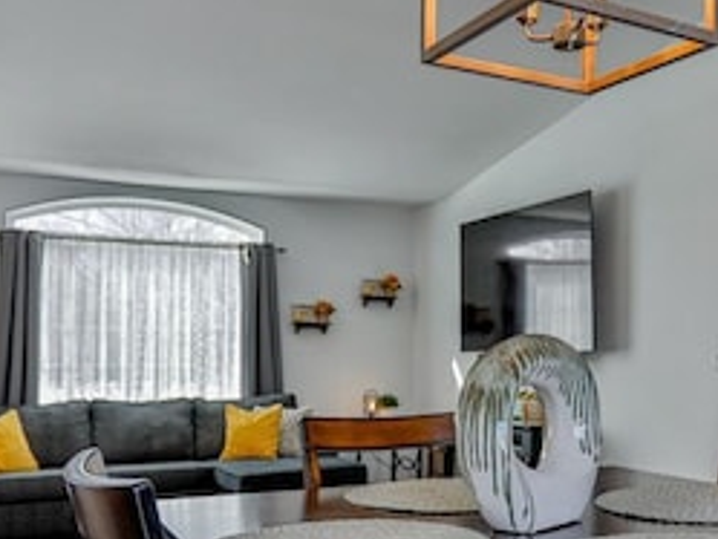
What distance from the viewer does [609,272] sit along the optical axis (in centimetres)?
513

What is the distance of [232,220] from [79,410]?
173 centimetres

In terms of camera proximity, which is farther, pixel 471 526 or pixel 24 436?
pixel 24 436

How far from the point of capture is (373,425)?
7.73ft

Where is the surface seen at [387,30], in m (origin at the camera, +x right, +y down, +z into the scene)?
(0.17, -1.17, 4.76)

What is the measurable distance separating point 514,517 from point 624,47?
3.82 meters

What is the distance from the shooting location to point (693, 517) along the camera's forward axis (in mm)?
1678

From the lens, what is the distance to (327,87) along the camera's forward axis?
17.5ft

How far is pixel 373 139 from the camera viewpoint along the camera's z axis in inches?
237

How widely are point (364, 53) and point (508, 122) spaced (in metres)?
1.24

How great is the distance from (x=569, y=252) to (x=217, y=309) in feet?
9.57

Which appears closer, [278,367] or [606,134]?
[606,134]

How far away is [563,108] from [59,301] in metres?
3.62

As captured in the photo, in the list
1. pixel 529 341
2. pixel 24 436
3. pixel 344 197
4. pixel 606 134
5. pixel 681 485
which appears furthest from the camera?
pixel 344 197

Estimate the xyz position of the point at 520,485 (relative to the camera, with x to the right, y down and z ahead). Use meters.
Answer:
(0.28, 0.38, 1.60)

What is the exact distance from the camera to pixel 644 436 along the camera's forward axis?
4777 millimetres

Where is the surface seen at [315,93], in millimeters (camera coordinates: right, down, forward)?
(-204, -962, 5390)

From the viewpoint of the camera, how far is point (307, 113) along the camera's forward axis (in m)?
5.63

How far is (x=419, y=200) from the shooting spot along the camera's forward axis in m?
7.37

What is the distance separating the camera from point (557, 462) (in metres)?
1.62

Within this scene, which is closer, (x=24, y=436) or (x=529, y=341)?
(x=529, y=341)

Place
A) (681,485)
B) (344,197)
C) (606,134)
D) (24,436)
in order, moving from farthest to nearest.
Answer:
(344,197) > (24,436) > (606,134) > (681,485)

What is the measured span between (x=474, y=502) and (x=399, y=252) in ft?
19.2
